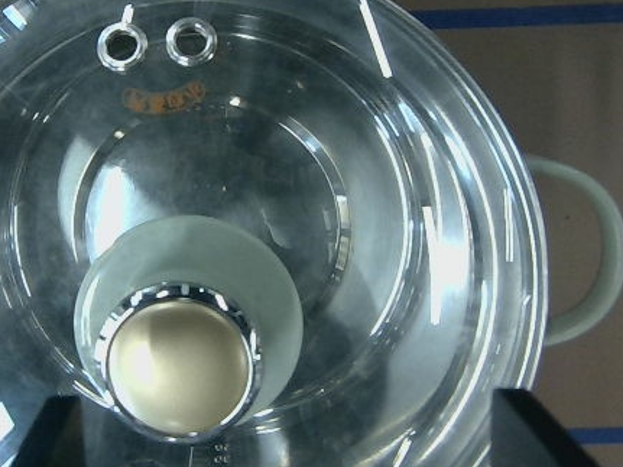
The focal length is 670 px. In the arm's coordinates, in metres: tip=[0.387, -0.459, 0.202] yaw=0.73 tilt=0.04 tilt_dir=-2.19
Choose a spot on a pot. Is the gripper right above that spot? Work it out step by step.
Pot: at (191, 190)
Where the gripper would land: (278, 348)
Error right in the picture ≈ -0.035 m
Error up in the picture ≈ 0.030 m
Picture right, in the arm's axes = (cos(yaw), sin(yaw)) = (cos(0.73), sin(0.73)) = (0.745, 0.667)
Picture up, in the arm's axes = (-sin(yaw), cos(yaw)) = (-0.667, 0.745)
Move = error right × picture right + error up × picture up = -0.035 × (0.745, 0.667) + 0.030 × (-0.667, 0.745) = (-0.046, -0.001) m
Goal = tip + move = (0.387, -0.459) + (-0.046, -0.001) = (0.341, -0.460) m
Length of the move = √((-0.046)² + (-0.001)²) = 0.046 m
Lined up (within 0.02 m)? 0.046 ≥ 0.02, so no
